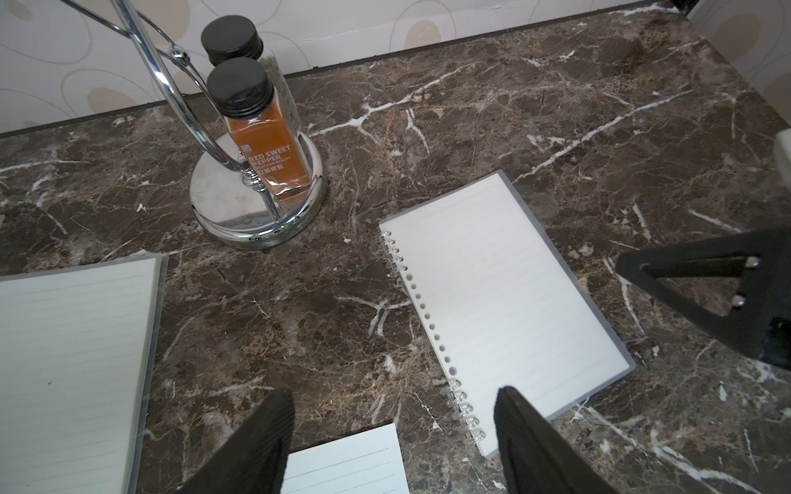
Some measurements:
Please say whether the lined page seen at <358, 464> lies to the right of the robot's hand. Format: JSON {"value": false}
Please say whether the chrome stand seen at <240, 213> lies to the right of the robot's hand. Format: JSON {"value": false}
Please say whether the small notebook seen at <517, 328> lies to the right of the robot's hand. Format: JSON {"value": true}
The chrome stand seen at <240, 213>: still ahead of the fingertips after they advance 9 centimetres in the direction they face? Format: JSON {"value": true}
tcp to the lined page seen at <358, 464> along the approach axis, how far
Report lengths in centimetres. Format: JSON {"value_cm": 6.1}
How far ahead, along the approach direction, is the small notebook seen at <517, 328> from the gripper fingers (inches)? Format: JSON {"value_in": 5.2}
